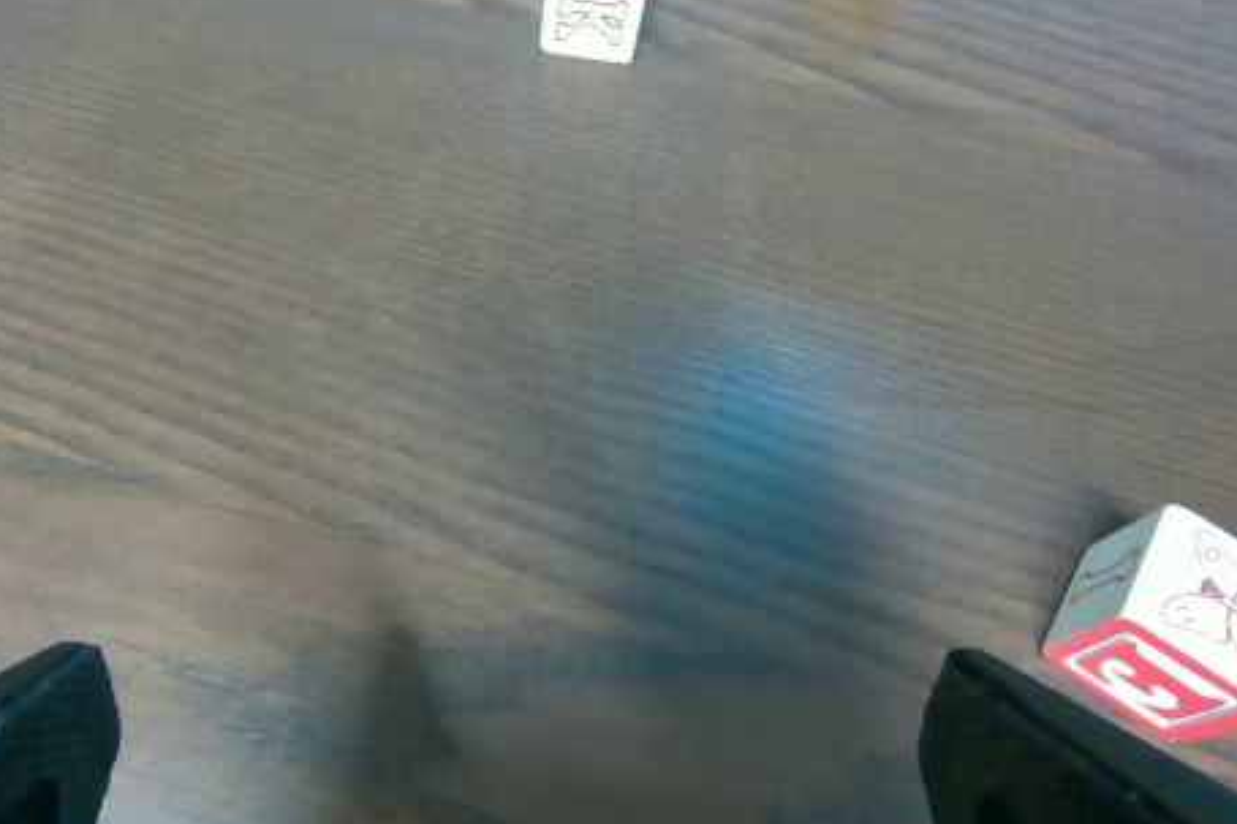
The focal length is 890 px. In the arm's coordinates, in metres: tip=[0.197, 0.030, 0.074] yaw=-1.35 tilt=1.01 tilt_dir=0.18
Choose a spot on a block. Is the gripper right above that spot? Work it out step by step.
Block: at (1173, 637)
Going straight down, the gripper lands at: (476, 793)
Gap right in the image ≈ 0.127 m
Gap up in the image ≈ 0.025 m
Image right, in the arm's axes = (cos(yaw), sin(yaw)) = (cos(-1.35), sin(-1.35)) = (0.219, -0.976)
Image up, in the arm's axes = (-sin(yaw), cos(yaw)) = (0.976, 0.219)
Move = gap right × image right + gap up × image up = 0.127 × (0.219, -0.976) + 0.025 × (0.976, 0.219) = (0.052, -0.118) m
Goal = tip + move = (0.197, 0.030) + (0.052, -0.118) = (0.249, -0.088) m
Length of the move = √(0.052² + (-0.118)²) = 0.129 m
Lined up (within 0.02 m)? 0.129 ≥ 0.02, so no
